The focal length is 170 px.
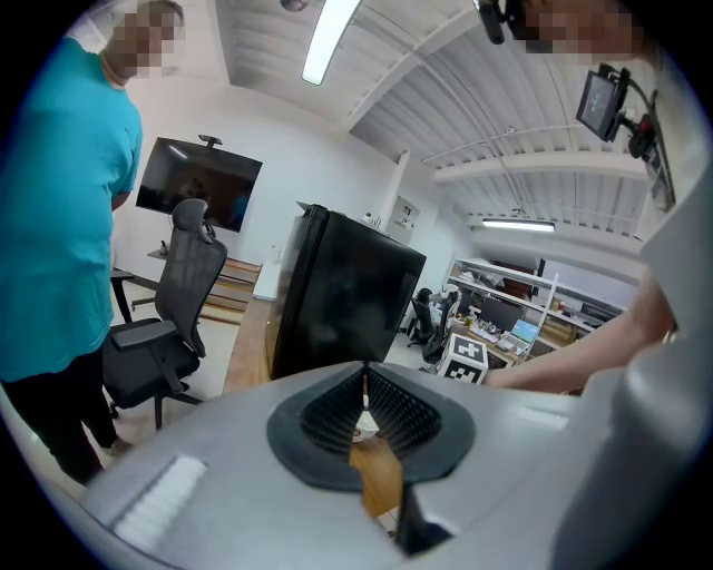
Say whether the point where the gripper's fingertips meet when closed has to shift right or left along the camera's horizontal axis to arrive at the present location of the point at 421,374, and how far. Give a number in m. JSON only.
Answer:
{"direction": "right", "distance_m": 0.029}

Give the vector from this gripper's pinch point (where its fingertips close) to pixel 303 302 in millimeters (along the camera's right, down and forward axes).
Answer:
(-137, -11, 264)

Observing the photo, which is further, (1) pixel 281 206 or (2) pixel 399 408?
(1) pixel 281 206

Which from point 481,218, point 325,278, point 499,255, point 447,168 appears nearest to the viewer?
point 325,278

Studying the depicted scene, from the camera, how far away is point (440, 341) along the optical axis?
60.18 inches

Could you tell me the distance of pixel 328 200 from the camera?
6.175 feet

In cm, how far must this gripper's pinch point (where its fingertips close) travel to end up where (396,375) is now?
2.4

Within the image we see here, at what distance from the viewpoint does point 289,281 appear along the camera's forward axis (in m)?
0.37

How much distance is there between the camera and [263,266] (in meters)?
1.45

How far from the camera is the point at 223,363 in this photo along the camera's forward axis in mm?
1059

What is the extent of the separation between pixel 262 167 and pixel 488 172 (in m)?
2.63

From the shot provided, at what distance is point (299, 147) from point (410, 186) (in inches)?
60.41

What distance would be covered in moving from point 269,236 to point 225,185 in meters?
0.70

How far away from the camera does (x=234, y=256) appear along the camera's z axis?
5.220 feet

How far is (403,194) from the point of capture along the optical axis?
6.951ft

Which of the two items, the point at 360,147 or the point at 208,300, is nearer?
the point at 208,300

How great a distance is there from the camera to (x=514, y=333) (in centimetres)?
165.7

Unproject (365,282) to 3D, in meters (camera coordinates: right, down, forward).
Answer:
(0.015, -0.005, 0.435)

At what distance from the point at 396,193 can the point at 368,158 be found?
60.2 centimetres

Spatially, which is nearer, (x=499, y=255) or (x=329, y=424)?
(x=329, y=424)

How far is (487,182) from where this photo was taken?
191.1 centimetres

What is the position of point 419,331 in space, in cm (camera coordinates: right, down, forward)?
(95.9, 76.5, 258.4)

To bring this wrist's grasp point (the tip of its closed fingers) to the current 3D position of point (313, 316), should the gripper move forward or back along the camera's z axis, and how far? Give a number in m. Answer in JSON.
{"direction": "forward", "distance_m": 0.287}

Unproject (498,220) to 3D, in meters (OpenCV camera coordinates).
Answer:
(2.121, -0.968, 2.066)

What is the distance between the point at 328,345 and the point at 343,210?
190.0 centimetres

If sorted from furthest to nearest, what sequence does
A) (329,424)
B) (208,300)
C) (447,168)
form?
1. (447,168)
2. (208,300)
3. (329,424)

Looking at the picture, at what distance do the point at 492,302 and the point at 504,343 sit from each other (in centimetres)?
75.3
